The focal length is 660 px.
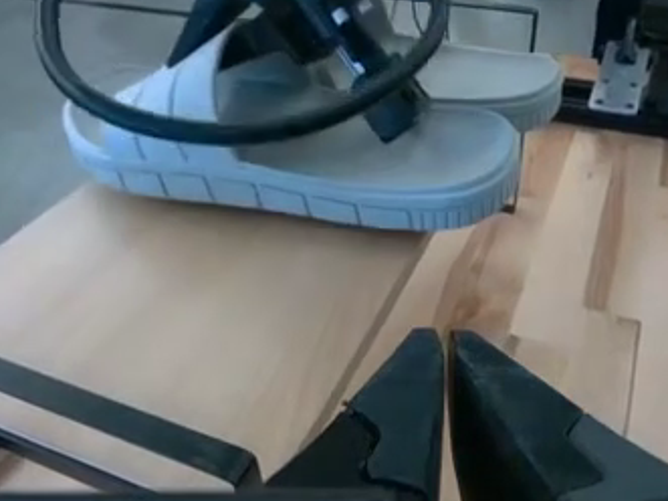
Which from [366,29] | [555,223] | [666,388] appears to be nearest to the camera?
[366,29]

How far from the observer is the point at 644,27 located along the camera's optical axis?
23.65 inches

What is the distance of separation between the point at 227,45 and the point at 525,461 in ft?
1.000

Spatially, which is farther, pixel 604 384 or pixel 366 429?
pixel 604 384

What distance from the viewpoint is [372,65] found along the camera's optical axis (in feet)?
0.990

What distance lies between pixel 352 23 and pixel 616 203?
40.3 cm

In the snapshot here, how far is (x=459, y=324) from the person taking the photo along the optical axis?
0.488 m

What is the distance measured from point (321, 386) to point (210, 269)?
9.6 centimetres

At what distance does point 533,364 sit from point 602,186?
245mm

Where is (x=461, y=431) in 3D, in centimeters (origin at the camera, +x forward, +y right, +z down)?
(8.8, 1.7, 2.5)

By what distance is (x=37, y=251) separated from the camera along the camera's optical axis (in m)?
0.354

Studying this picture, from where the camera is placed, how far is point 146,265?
339 mm

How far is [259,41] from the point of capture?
33.5 cm

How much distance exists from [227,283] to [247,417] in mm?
81

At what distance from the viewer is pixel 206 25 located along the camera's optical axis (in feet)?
1.102

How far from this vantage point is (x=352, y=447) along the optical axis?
65 mm

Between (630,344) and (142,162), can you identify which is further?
(630,344)

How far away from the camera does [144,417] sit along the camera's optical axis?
216 millimetres

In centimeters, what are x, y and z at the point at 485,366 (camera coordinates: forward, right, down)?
(8.7, 2.1, 1.6)

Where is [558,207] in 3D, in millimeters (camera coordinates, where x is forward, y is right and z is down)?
(594, 209, -40)

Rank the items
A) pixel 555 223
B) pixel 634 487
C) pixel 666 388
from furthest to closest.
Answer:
1. pixel 555 223
2. pixel 666 388
3. pixel 634 487

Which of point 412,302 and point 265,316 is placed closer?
point 265,316

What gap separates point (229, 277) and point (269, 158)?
0.203 feet
